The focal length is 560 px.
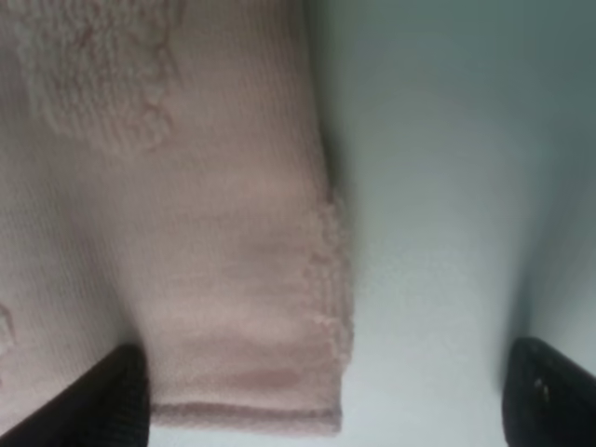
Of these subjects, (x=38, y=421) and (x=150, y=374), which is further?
(x=150, y=374)

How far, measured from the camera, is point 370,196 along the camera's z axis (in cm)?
10.9

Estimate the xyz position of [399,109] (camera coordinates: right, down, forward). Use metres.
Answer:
(0.018, -0.020, 0.103)

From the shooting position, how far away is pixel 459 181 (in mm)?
108

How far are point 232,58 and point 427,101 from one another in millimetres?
36

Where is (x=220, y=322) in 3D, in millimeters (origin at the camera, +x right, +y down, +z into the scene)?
(-16, 21, 116)

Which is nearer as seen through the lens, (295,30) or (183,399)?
(295,30)

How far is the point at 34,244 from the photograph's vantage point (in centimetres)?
11.1

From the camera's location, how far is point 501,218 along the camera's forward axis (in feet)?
0.360

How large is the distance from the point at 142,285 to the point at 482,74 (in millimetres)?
75

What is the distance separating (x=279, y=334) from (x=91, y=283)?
39 millimetres

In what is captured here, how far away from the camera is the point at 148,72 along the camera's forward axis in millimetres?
98

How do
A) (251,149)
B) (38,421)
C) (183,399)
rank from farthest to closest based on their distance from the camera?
(183,399) > (251,149) > (38,421)

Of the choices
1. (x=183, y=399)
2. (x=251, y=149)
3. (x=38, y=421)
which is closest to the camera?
(x=38, y=421)

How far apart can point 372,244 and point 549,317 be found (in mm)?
40

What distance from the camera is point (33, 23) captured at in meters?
0.097

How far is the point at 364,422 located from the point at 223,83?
80 millimetres

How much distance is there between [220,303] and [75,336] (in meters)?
0.031

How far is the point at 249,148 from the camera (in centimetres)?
10.2

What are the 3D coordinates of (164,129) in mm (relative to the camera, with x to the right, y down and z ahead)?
(-24, -16, 101)

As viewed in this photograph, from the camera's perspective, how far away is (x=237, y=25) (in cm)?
9.5

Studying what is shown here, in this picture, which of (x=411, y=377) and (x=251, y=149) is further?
(x=411, y=377)

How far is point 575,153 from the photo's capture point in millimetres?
104
